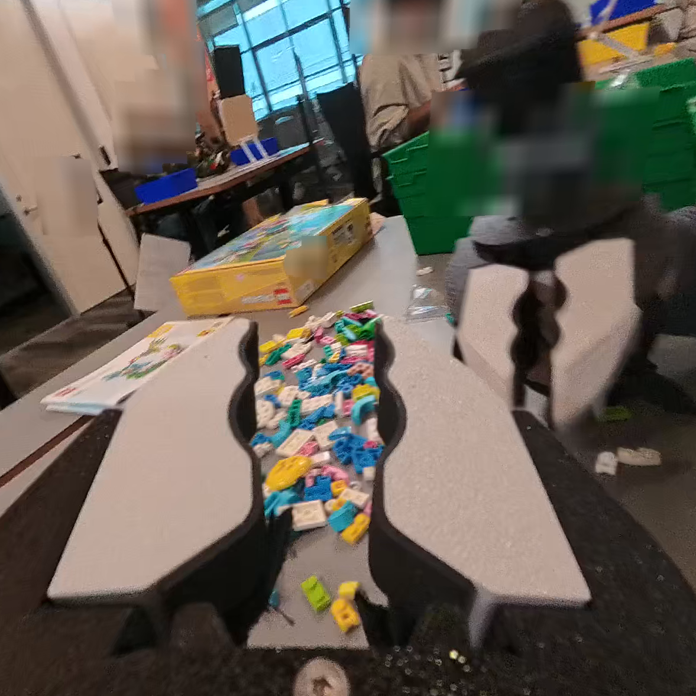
Looking at the spot at pixel 547,500 and the instruction booklet at 142,362, the one further back is the instruction booklet at 142,362.
Depth-wise, the spot at pixel 9,484 exceeds the spot at pixel 322,549 by 13.7 cm.
The spot at pixel 30,278 lies at roughly 369.0 cm from the camera.
